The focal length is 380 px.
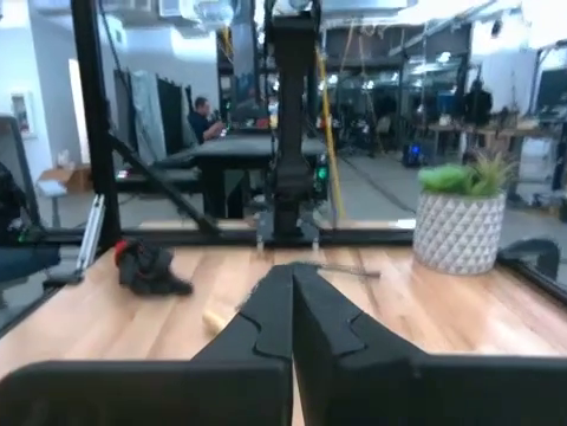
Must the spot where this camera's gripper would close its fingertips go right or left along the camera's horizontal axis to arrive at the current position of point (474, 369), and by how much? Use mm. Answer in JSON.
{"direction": "right", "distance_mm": 16}

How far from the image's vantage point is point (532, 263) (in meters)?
0.66

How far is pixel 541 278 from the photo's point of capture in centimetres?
59.3

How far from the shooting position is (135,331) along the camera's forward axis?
464 mm

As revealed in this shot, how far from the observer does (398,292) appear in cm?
57.8

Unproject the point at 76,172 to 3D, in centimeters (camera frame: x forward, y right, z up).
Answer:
(522.5, -295.8, 58.3)

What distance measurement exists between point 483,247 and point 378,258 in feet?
0.55

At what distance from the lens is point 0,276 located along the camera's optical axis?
1.45 m

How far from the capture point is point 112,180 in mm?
733

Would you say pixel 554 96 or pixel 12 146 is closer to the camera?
pixel 12 146

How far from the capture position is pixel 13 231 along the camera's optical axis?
762 millimetres

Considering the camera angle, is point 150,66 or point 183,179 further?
point 150,66

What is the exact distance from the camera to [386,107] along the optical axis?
6.16m

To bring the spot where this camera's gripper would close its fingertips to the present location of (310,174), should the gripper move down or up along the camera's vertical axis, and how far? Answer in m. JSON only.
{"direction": "up", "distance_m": 0.092}

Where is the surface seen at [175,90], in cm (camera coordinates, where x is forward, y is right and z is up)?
(534.6, -154.4, 174.3)

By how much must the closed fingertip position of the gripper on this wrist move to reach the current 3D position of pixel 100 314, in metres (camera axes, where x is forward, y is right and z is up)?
(0.395, -0.252, -0.119)

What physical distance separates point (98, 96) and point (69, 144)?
5381 mm

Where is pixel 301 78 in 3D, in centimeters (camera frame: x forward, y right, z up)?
(66.3, 3.0, 23.1)

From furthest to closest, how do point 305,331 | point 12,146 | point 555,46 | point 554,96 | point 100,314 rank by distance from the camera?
point 555,46 > point 554,96 > point 12,146 > point 100,314 > point 305,331

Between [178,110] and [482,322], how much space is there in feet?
17.80

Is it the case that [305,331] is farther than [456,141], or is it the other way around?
[456,141]

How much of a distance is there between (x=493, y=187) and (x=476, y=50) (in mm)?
5780

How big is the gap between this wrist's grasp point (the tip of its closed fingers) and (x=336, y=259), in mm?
603

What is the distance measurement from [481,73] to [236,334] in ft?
20.68

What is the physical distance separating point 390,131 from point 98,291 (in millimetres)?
6142

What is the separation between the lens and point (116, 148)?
0.71 meters

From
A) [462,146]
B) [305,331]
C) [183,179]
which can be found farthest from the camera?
[462,146]
